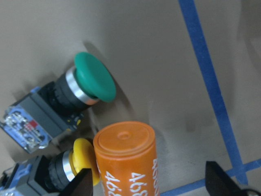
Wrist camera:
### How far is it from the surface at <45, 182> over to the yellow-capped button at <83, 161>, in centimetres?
~3.3 centimeters

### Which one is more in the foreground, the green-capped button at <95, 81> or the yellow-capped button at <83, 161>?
the green-capped button

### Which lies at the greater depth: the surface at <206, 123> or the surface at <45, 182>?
the surface at <206, 123>

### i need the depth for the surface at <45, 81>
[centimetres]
~15.3 centimeters

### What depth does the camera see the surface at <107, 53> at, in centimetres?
~14.5 centimeters

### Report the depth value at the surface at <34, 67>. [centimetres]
~14.8 centimeters

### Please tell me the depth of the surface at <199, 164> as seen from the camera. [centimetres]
~18.2 centimeters

